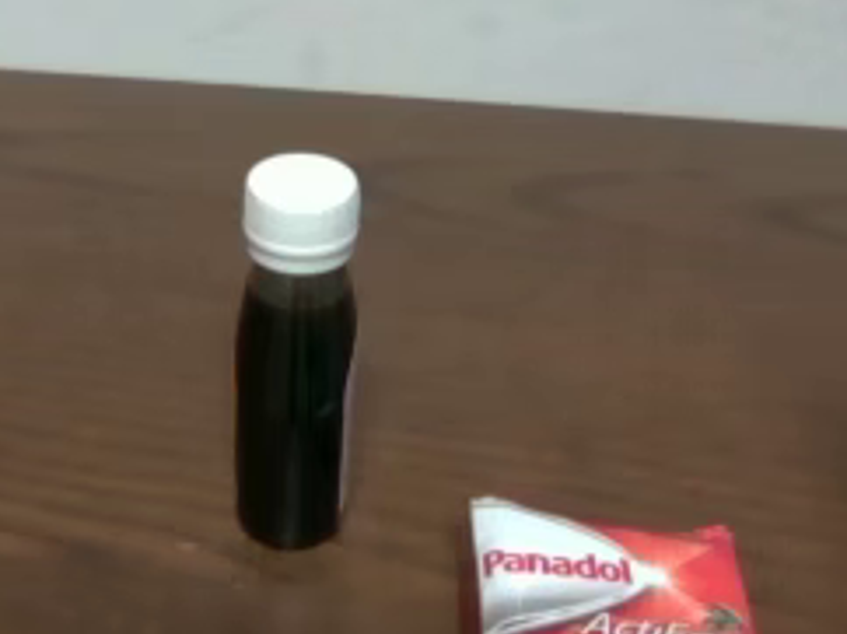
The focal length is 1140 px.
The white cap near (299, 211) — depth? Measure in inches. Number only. 11.2
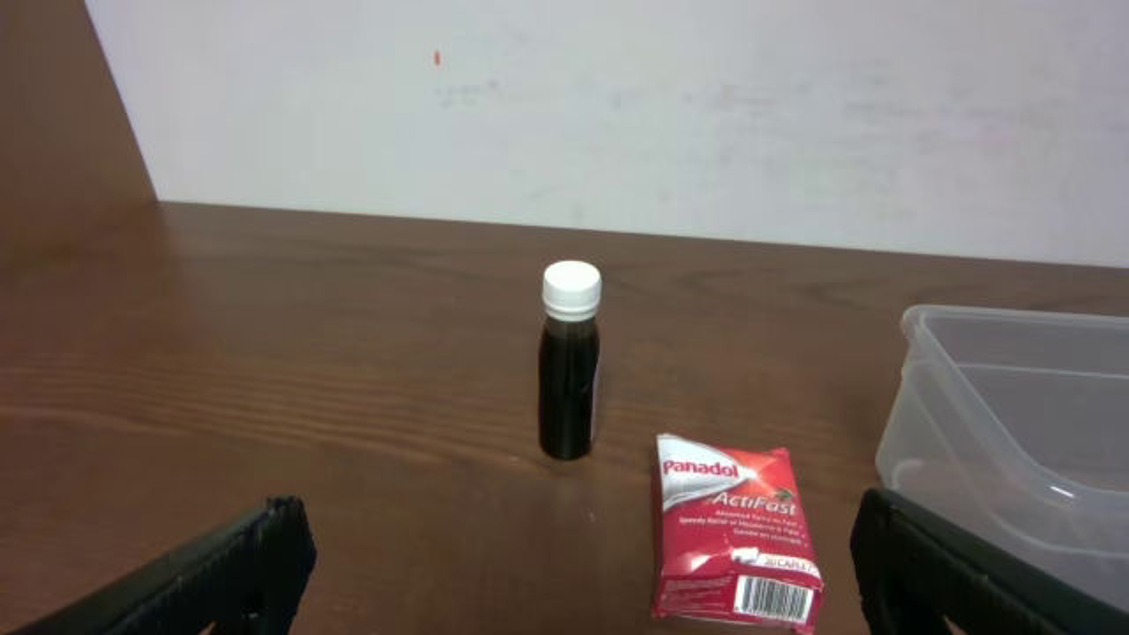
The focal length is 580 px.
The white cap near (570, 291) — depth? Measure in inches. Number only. 11.2
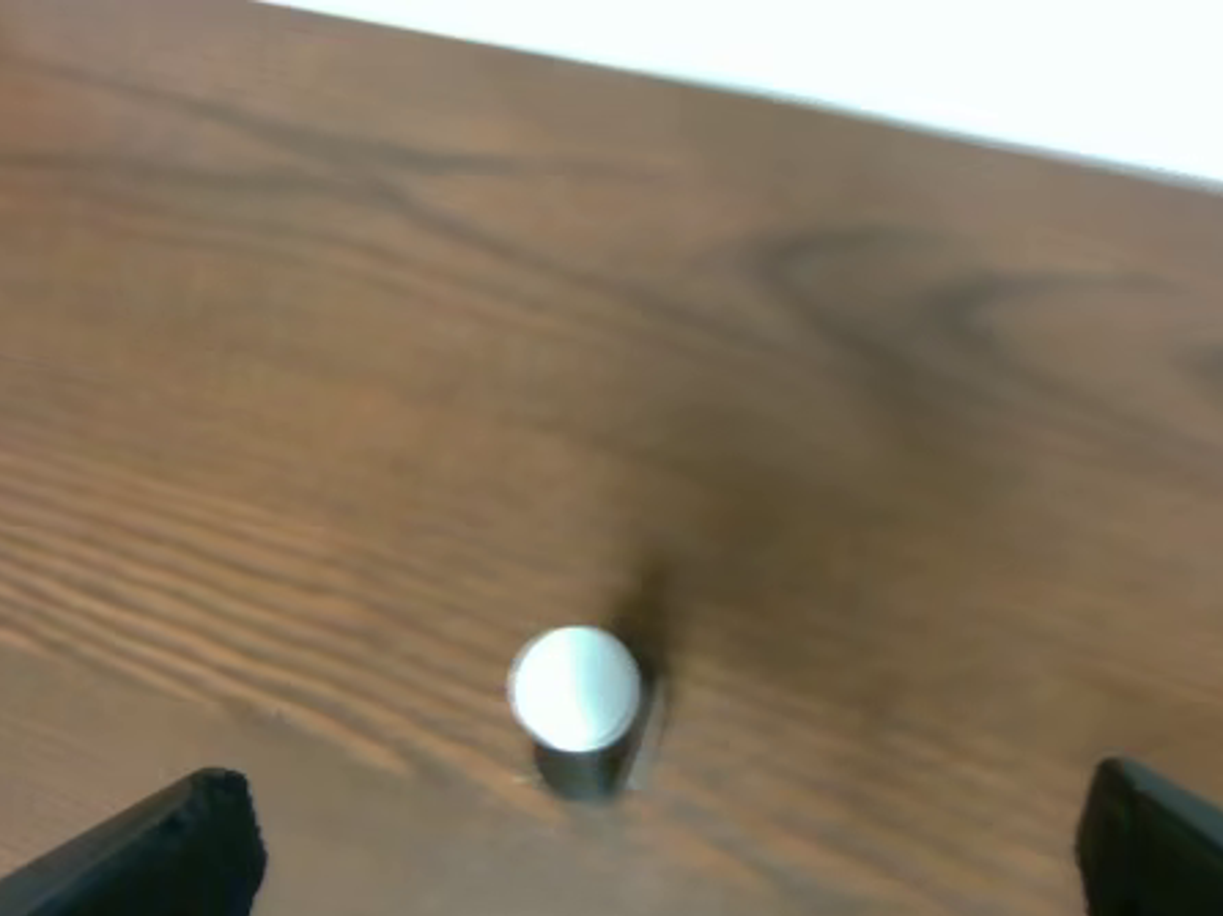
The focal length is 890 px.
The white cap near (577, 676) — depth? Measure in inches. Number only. 8.8
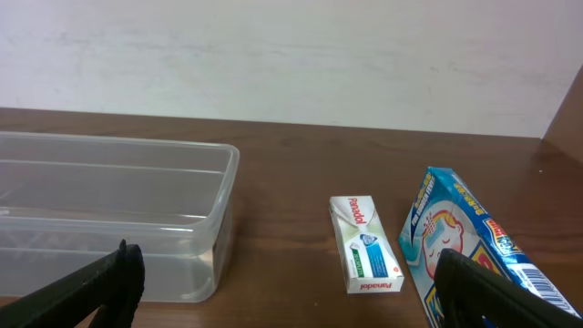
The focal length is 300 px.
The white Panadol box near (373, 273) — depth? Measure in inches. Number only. 10.7
